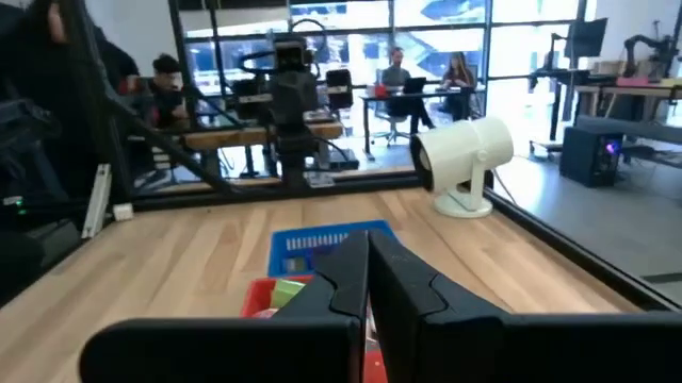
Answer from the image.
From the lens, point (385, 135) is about 376 cm away.
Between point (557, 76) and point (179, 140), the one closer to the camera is point (179, 140).
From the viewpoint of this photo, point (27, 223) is 71 cm away.
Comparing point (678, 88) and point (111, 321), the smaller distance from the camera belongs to point (111, 321).
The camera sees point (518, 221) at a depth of 56 cm.
